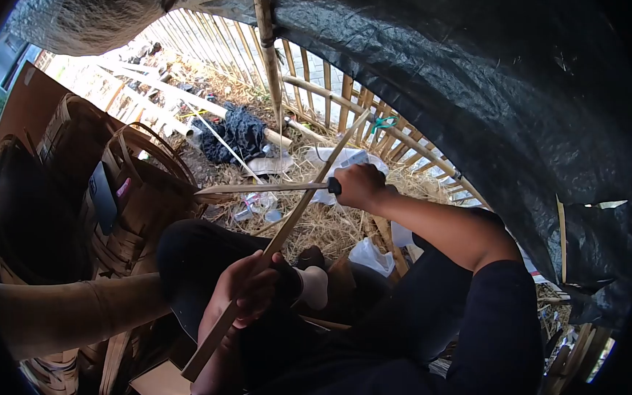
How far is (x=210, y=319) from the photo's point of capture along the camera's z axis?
0.825 feet

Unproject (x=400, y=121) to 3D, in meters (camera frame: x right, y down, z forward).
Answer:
(0.342, -0.303, 0.817)

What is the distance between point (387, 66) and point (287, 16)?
0.370 meters

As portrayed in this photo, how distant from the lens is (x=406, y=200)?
39.9 cm

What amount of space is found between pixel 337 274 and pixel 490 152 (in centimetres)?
61.4

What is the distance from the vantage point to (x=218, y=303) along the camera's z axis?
257 mm

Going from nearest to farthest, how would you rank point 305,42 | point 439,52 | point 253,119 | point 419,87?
point 439,52 < point 419,87 < point 305,42 < point 253,119

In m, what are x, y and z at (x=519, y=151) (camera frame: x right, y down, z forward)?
(0.487, -0.099, 0.355)

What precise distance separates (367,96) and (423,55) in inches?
16.22

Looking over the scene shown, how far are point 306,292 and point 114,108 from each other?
7.952ft

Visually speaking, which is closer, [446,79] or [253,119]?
[446,79]

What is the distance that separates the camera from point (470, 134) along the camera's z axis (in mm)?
521

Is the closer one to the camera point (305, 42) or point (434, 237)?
point (434, 237)

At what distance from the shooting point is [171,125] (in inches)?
50.51

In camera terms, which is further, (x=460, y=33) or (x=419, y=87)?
(x=419, y=87)

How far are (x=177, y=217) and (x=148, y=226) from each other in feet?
0.228

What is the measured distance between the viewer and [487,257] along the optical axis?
25.0 centimetres

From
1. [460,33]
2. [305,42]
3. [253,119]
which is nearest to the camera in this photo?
[460,33]

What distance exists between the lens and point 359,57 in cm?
51.0

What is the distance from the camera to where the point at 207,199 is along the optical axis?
0.613 meters

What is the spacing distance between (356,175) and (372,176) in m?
0.033

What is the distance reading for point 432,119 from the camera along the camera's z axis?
0.577 m

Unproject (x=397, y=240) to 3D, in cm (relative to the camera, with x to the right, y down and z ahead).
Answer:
(31.8, 16.9, 82.1)
